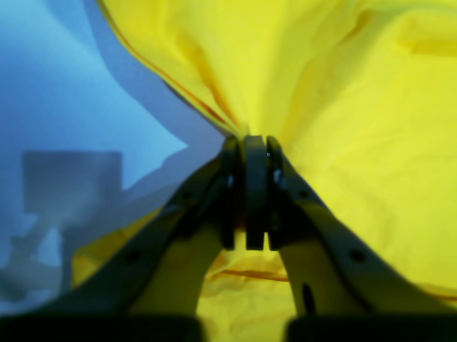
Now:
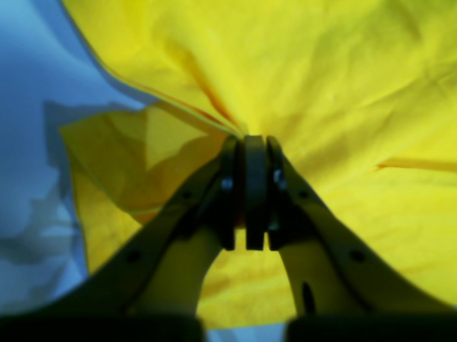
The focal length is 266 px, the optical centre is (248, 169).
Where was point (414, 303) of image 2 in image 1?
on the gripper
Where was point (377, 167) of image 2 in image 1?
hidden
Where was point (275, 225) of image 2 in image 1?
on the gripper
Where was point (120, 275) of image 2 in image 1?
on the gripper
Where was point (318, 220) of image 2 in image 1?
on the gripper
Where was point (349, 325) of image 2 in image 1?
on the gripper
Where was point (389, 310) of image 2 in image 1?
on the gripper
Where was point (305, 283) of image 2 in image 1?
on the gripper
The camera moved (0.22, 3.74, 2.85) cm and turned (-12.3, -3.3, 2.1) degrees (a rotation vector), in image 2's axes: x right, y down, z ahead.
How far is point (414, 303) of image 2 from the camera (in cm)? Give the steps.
Match in image 1: it moves with the camera, so can't triangulate
Estimated depth: about 5.2 cm
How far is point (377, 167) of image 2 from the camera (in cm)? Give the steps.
Match in image 1: hidden, so can't triangulate
Estimated depth: about 16.1 cm
